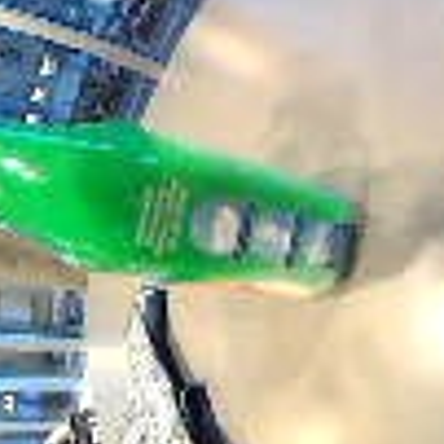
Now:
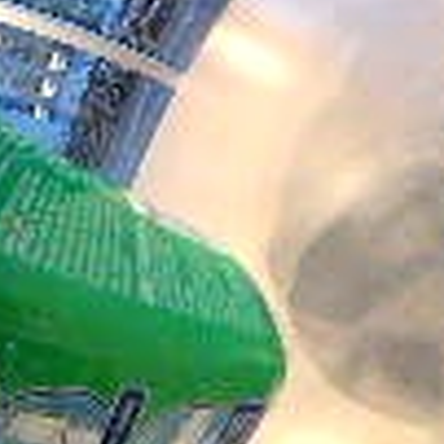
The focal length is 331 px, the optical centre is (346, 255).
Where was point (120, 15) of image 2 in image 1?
[111, 18]
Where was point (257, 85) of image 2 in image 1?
[213, 59]
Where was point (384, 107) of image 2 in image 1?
[267, 56]
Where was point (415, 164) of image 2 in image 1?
[274, 78]
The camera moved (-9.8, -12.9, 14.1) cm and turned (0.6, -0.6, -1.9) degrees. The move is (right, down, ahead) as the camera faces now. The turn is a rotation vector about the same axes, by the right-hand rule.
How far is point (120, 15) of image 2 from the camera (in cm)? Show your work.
In image 1: (111, 18)
Lens distortion: too large to triangulate
Depth by eye ~ 272.5 cm
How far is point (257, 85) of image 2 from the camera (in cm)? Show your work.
In image 1: (213, 59)
Lens distortion: too large to triangulate
Depth by eye ~ 29.4 cm
